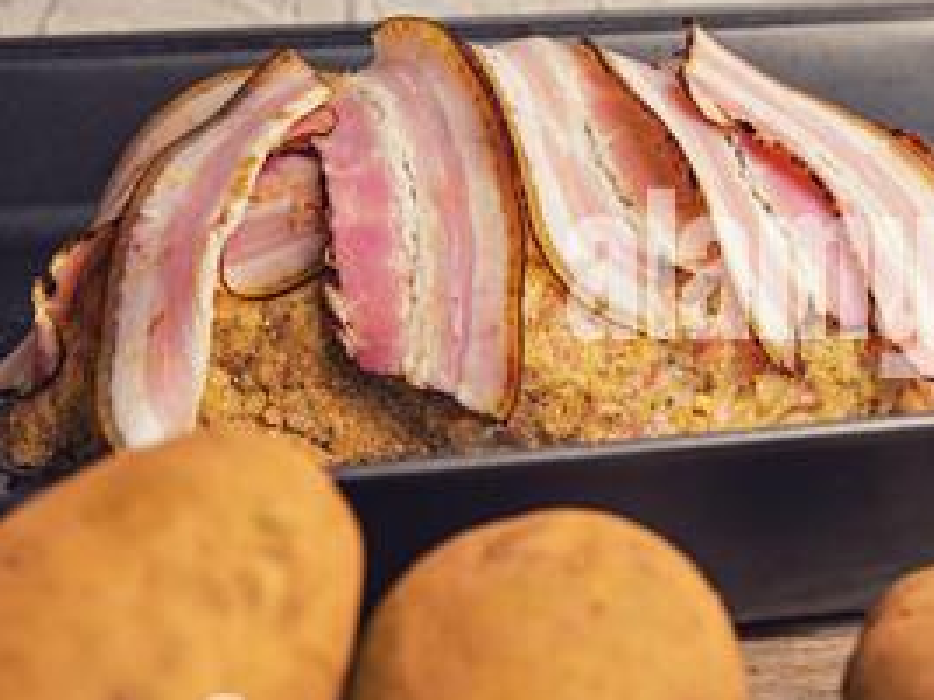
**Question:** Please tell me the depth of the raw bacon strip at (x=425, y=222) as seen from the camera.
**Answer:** Looking through the camera, the raw bacon strip at (x=425, y=222) is about 27.3 inches away.

